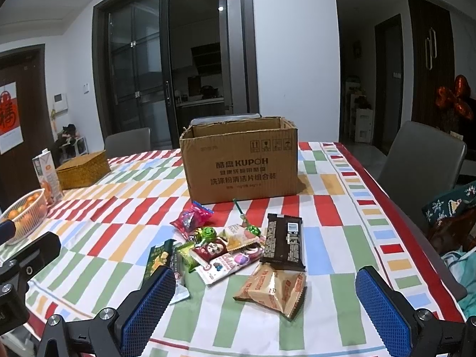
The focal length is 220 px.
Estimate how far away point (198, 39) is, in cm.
282.8
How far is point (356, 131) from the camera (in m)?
3.335
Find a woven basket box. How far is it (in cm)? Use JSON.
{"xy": [82, 170], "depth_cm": 60.0}
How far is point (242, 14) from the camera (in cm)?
116.7
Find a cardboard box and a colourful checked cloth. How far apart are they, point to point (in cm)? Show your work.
Cardboard box: pixel (241, 159), depth ≈ 42.2 cm
Colourful checked cloth: pixel (217, 356), depth ≈ 18.8 cm
Gap across the image ≈ 24.5 cm
Depth gap = 42.2 − 18.8 = 23.4 cm
Total distance = √(gap across the image² + depth gap²) = √(24.5² + 23.4²) = 33.9 cm
